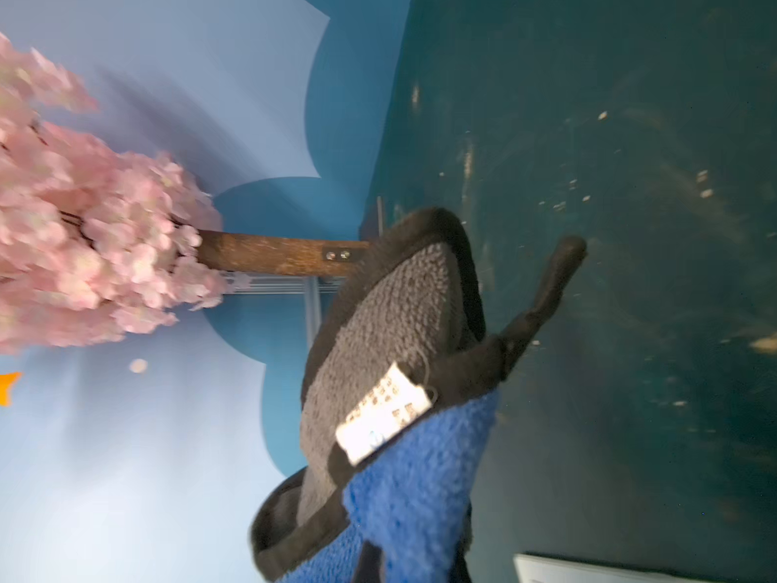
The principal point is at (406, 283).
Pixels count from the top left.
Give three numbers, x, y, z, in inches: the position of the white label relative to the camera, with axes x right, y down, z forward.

[-0.1, 0.8, 3.1]

